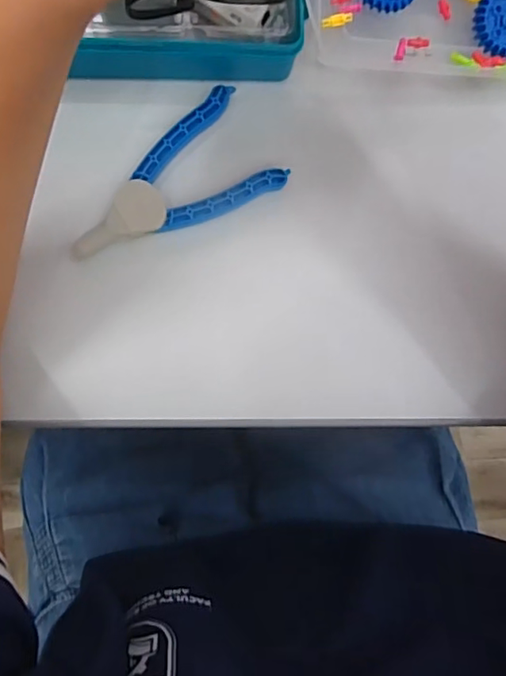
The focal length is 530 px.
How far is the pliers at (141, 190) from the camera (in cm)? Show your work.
Edges: (233, 87), (75, 257)
Physical size across the line of sight ≈ 14.0 cm
Size in pixels = √((233 - 75)² + (257 - 87)²) = 232 px
Distance = focal length · physical size / size in pixels = 530 · 14.0 / 232 = 32.0 cm
